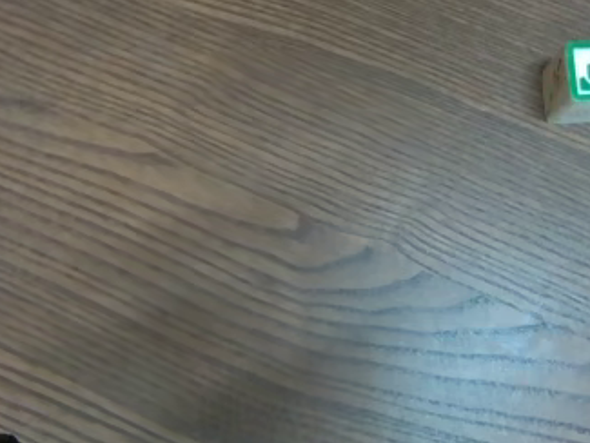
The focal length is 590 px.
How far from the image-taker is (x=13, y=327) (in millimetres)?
296

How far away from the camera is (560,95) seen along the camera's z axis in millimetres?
289

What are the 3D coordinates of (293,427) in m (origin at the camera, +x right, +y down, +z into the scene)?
(-0.001, 0.100, 0.280)

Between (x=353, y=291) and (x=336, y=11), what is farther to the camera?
(x=336, y=11)

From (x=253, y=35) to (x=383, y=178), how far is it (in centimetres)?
10.4

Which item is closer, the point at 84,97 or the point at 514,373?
the point at 514,373

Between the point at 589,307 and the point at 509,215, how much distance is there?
6.0cm

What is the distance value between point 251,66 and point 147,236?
10.5 centimetres

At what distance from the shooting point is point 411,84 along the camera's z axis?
0.313m

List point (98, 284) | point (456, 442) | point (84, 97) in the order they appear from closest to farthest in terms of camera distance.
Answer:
point (456, 442) → point (98, 284) → point (84, 97)

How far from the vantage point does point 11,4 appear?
33.2cm

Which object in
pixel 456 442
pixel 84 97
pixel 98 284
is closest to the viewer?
pixel 456 442

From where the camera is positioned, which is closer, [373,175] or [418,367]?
[418,367]

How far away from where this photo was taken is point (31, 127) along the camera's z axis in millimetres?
317

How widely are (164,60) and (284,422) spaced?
19.7cm

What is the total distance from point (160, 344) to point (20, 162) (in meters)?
0.121

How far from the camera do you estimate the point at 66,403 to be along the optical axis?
28.7 centimetres

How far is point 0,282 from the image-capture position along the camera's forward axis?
301 mm

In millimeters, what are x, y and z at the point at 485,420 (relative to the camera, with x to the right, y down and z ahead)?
(93, 97, 277)

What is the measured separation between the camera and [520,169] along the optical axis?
0.301 m

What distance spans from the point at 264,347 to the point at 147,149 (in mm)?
119

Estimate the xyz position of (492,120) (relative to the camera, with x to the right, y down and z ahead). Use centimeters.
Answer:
(10.3, -5.2, 30.7)

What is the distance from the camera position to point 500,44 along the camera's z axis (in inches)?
12.42
